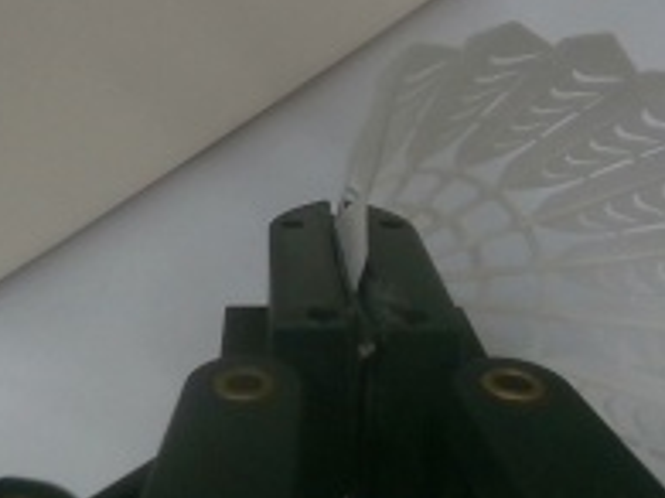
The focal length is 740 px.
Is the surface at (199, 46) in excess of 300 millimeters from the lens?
No.
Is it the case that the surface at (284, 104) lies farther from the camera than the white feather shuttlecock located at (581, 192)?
Yes.
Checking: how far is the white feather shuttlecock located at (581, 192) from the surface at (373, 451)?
Around 106 millimeters.
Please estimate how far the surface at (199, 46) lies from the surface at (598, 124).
Around 93 millimeters.
